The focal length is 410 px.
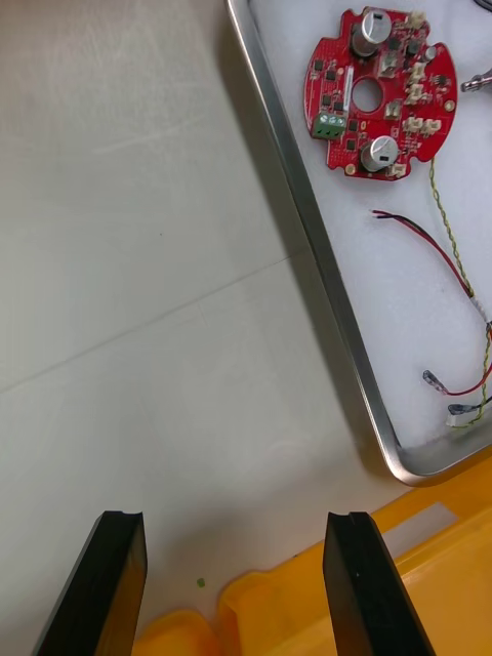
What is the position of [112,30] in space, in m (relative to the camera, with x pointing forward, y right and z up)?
(0.206, -0.065, 0.154)

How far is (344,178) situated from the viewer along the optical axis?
0.252m

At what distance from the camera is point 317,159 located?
0.805 ft

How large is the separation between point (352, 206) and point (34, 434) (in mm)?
240

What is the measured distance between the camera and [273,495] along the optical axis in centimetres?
28.2

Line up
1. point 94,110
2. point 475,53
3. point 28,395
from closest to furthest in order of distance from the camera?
point 94,110 → point 28,395 → point 475,53

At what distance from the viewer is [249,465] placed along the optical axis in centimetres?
27.4

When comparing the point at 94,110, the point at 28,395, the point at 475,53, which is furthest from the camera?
the point at 475,53

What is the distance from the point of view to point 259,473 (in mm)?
276

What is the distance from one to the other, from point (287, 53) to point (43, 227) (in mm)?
169

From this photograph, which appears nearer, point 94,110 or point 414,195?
point 94,110

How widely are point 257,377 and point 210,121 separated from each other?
15.6 centimetres

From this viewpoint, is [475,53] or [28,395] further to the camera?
[475,53]

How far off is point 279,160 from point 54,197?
0.127 m

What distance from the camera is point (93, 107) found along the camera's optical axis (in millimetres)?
211

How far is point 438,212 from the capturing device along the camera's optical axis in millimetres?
271

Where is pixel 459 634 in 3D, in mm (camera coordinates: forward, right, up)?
(287, 159, -220)

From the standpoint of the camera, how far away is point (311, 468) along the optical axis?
28.5 cm

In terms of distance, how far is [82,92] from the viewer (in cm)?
20.8

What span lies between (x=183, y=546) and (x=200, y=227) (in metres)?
0.213

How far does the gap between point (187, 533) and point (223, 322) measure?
147 millimetres

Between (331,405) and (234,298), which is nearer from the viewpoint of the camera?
(234,298)

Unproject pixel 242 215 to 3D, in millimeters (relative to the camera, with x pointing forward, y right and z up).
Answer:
(242, 3, 67)
